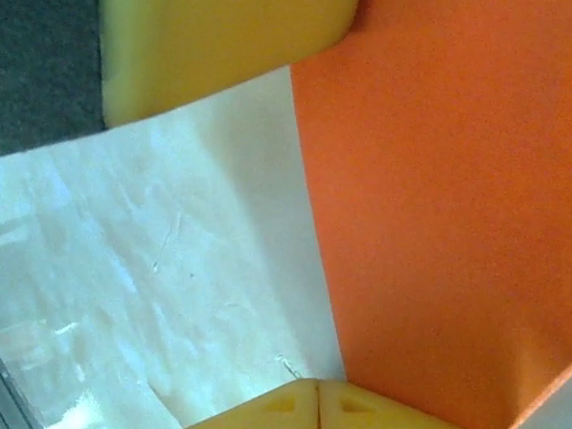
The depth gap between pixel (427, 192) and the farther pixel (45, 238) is 5 inches.
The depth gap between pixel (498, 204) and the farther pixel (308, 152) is 1 inch.
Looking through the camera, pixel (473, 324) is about 3 inches away.
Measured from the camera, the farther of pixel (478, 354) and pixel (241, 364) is pixel (241, 364).
